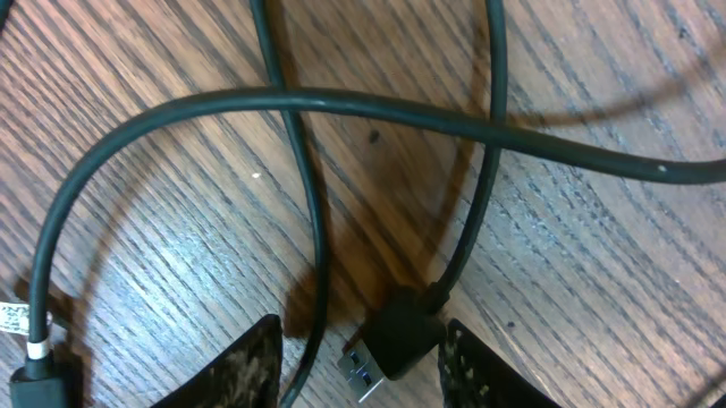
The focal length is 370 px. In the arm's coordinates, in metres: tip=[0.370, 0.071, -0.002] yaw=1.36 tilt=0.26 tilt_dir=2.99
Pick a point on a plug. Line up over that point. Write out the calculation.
Plug: at (404, 332)
Spot straight below the gripper: (360, 335)
Error right in the picture: about 0.011 m
Error up in the picture: about 0.004 m
Picture right, in the arm's axes = (cos(yaw), sin(yaw)) = (cos(1.36), sin(1.36)) = (0.209, 0.978)
Picture up, in the arm's axes = (-sin(yaw), cos(yaw)) = (-0.978, 0.209)
Move = error right * picture right + error up * picture up = 0.011 * (0.209, 0.978) + 0.004 * (-0.978, 0.209) = (-0.002, 0.012) m
Goal = tip + move = (0.370, 0.071) + (-0.002, 0.012) = (0.368, 0.083) m
Length of the move = sqrt((-0.002)^2 + 0.012^2) = 0.012 m
Lined up already (within 0.02 m)? 0.012 < 0.02, so yes
